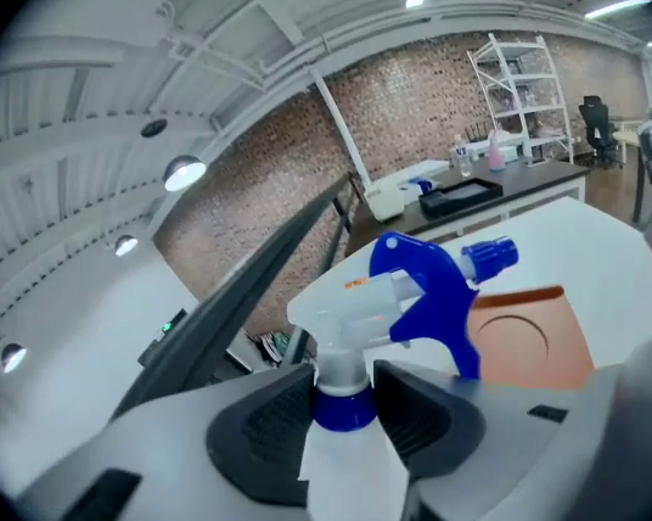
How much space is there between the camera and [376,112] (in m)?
2.748

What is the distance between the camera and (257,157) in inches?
140.65

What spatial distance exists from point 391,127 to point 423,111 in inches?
27.39

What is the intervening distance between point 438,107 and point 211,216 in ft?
18.652

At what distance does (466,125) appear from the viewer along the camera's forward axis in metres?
2.441

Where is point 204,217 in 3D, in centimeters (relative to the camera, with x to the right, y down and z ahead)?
(-329.7, -117.6, 456.3)

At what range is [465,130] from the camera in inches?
98.10

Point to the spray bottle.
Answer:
[421, 287]

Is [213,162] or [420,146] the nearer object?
[420,146]

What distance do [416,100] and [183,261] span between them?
25.269 feet

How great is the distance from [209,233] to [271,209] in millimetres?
2155

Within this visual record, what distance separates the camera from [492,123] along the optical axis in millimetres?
2233

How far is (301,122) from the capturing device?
309.3 cm

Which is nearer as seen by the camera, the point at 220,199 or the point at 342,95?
the point at 342,95

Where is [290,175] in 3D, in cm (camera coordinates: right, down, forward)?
(-76.6, -176.0, 366.5)

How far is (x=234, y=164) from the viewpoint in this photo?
3.730 metres

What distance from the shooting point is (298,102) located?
114.52 inches
